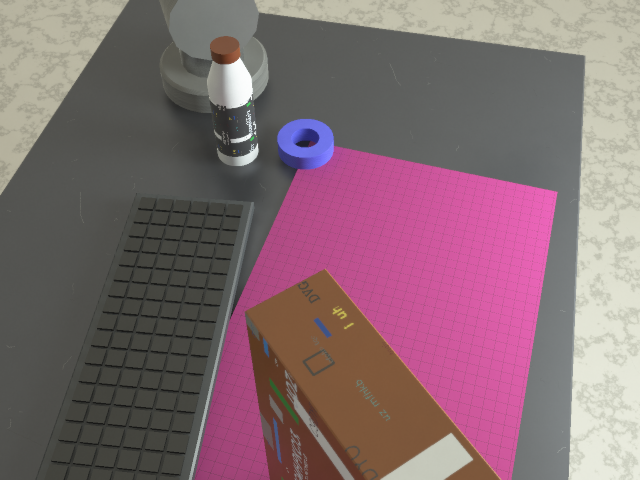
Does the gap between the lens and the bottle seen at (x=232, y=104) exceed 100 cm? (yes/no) No.
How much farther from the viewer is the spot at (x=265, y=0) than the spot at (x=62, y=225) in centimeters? Depth difference is 171.5 cm.
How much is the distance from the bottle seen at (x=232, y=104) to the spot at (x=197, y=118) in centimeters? approx 13.5 cm
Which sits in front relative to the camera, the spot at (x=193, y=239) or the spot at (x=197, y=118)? The spot at (x=193, y=239) is closer to the camera.
